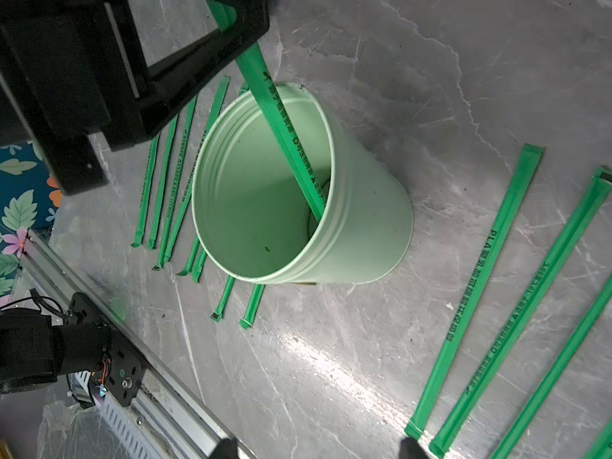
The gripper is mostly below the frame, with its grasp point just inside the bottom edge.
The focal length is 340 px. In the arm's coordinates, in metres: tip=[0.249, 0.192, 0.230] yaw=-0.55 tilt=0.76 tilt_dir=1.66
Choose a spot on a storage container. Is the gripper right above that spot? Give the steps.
Storage container: at (362, 218)
Going straight down, the gripper lands at: (437, 360)
Error right in the image ≈ -0.022 m
Error up in the image ≈ 0.089 m
Image right, in the arm's axes = (cos(yaw), sin(yaw)) = (cos(-0.55), sin(-0.55)) = (0.853, -0.523)
Image up, in the arm's axes = (-sin(yaw), cos(yaw)) = (0.523, 0.853)
Move = error right × image right + error up × image up = -0.022 × (0.853, -0.523) + 0.089 × (0.523, 0.853) = (0.028, 0.087) m
New position = tip + move = (0.249, 0.192) + (0.028, 0.087) = (0.277, 0.279) m
Length of the move = √(0.028² + 0.087²) = 0.091 m
Lined up (within 0.02 m)? 0.091 ≥ 0.02, so no
